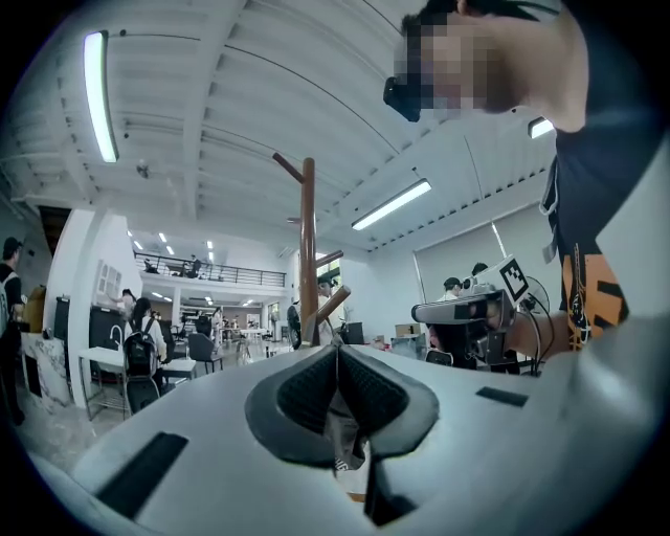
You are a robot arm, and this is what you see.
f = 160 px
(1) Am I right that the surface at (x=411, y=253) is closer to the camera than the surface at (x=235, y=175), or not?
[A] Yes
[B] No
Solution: [B]
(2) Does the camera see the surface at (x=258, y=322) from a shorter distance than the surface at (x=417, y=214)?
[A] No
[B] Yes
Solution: [A]
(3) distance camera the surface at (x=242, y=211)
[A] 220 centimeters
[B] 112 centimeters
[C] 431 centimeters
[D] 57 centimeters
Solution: [A]
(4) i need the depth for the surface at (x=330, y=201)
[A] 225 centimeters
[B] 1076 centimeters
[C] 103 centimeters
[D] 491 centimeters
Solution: [A]
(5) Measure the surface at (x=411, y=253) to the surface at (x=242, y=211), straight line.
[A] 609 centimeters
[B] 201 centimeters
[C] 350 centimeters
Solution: [C]
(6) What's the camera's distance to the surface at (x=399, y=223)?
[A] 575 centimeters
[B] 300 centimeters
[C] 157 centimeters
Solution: [B]
